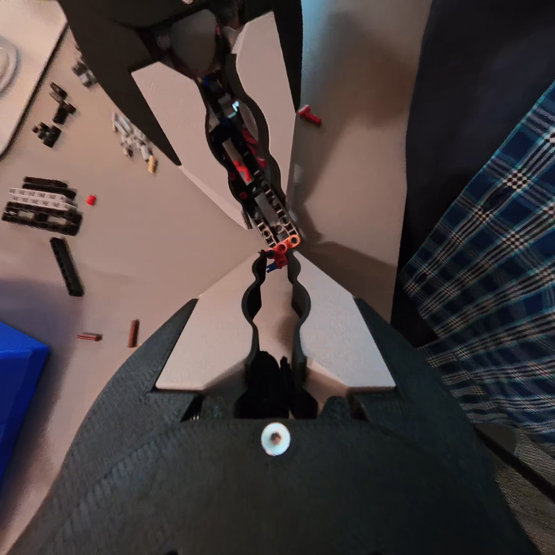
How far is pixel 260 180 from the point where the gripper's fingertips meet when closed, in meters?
0.057

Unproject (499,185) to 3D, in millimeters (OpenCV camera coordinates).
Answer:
(106, -44, 111)

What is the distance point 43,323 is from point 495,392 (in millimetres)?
409

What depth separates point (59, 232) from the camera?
0.777 feet

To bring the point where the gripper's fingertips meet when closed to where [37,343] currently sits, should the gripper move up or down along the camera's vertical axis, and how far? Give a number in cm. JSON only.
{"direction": "down", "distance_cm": 7.8}

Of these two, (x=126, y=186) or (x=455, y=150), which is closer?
(x=455, y=150)

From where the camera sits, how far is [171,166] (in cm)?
22.8

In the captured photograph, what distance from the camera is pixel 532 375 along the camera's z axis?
0.136m

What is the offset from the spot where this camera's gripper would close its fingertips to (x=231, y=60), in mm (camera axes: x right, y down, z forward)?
(-22, -89, -40)

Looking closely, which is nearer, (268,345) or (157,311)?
(268,345)

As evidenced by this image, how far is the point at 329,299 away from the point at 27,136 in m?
0.418

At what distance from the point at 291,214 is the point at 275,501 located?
17.7cm

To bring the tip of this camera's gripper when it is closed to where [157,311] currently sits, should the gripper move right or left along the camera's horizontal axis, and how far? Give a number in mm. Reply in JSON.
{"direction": "left", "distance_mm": 107}

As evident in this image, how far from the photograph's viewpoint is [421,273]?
0.588 ft

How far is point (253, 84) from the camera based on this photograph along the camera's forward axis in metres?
0.117

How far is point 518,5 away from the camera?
11.1 cm

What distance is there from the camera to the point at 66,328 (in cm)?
22.8

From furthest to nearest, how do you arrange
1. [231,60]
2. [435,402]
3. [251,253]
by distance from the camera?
[251,253] → [231,60] → [435,402]

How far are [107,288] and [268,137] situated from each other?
0.666ft

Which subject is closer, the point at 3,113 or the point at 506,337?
the point at 506,337

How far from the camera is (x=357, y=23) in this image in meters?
0.203

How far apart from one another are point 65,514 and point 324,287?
9.2cm

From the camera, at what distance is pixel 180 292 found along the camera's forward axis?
20.5 centimetres

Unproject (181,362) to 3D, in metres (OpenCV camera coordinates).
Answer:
(-0.029, 0.025, 0.069)

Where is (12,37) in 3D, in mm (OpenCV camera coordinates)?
(-358, -324, 315)

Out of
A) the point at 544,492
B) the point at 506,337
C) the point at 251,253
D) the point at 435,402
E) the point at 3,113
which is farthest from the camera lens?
the point at 544,492

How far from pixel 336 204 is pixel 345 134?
6.1cm
